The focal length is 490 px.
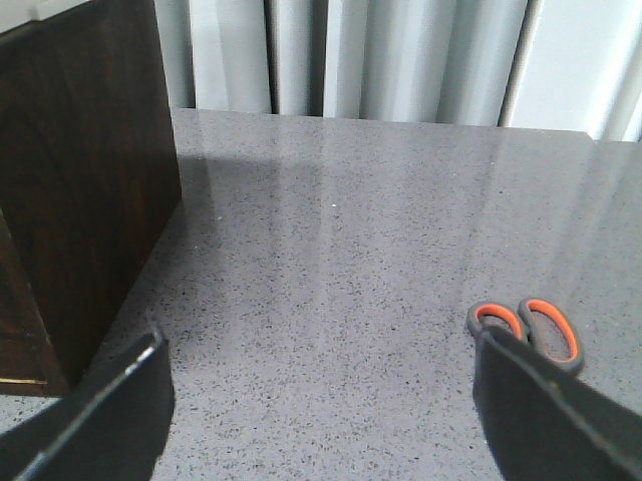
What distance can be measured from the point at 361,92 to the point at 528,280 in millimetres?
409

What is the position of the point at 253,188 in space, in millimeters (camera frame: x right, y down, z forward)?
(-79, -46, 543)

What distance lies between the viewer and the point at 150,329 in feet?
1.20

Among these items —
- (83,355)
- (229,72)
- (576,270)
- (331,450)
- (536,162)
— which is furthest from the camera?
(229,72)

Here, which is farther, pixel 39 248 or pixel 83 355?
pixel 83 355

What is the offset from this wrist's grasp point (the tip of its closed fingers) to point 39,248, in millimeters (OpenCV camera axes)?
(-154, -22, 148)

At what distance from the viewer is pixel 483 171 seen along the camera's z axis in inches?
23.46

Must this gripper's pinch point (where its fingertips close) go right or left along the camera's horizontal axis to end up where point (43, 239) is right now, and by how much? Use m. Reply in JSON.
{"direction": "left", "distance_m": 0.154}

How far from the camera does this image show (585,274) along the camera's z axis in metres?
0.44

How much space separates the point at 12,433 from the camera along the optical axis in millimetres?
73

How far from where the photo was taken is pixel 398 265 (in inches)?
17.34

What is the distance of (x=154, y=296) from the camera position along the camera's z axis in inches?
15.53

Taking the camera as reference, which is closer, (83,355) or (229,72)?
(83,355)

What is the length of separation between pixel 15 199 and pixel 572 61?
66.1cm

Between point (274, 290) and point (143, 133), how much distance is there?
166 millimetres

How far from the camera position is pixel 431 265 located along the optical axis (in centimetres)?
44.2

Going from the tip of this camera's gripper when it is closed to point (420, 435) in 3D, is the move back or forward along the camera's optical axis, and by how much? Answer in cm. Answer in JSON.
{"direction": "forward", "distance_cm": 18.6}

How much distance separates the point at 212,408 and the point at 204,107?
1.724 ft

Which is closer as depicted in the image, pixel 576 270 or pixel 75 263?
pixel 75 263

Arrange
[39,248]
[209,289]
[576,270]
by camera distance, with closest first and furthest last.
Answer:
[39,248] → [209,289] → [576,270]

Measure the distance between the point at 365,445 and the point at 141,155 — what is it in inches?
10.92

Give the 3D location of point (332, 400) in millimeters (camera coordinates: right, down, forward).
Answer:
(5, 111, 321)

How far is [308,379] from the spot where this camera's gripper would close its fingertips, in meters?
0.23

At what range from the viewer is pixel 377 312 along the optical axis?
1.279 ft

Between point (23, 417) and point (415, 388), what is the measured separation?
0.25 meters

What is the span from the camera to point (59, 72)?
0.28 metres

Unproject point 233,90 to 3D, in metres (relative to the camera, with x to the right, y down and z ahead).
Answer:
(-0.132, -0.200, 0.707)
